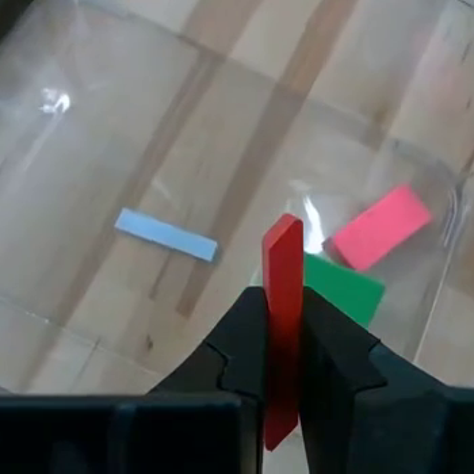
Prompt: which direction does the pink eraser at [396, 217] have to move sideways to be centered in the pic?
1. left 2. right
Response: 1. left

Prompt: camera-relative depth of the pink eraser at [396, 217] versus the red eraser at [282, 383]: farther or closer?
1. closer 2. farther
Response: 2. farther

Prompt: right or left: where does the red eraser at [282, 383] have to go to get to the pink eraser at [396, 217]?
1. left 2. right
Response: 2. right

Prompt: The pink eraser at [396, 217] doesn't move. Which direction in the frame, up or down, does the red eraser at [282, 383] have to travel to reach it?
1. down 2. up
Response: 2. up

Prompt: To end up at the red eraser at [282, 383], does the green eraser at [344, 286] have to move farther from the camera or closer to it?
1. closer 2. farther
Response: 1. closer

